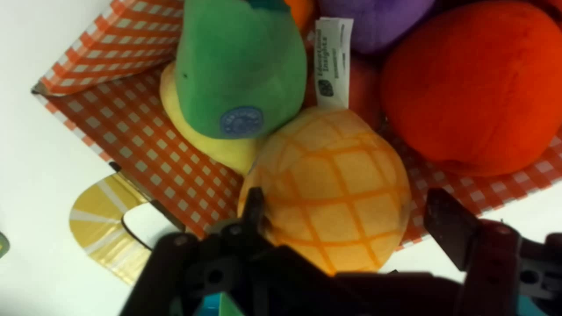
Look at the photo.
How far into the scene is the loop handle at (x=101, y=219), counting from the camera?
A. 589 mm B. 1086 mm C. 319 mm
Answer: C
Work out how far the plain red fruit at (x=474, y=88) is from the camera's viewpoint.
A. 128 mm B. 91 mm
Answer: A
From the camera, how far is point (x=492, y=295)?
A. 47 mm B. 77 mm
Answer: B
Where along the depth axis is point (x=205, y=66), counting from the camera?
A. 238 mm B. 120 mm C. 169 mm D. 86 mm
Answer: B
The green pear at (x=241, y=70) — depth?
A. 176 mm B. 123 mm C. 61 mm D. 86 mm
Answer: B
Please tell me the depth of point (x=95, y=165) as seen from the camera.
A. 290 mm B. 451 mm
Answer: A
